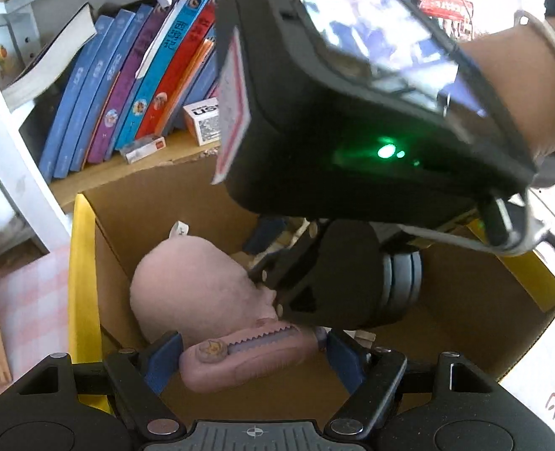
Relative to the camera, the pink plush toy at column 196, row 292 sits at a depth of 0.184 m.
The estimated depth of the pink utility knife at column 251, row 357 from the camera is 0.127 m.
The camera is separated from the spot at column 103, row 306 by 0.159 m.
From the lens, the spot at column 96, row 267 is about 0.171 m away.
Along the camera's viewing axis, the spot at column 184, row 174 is 0.217 m out.
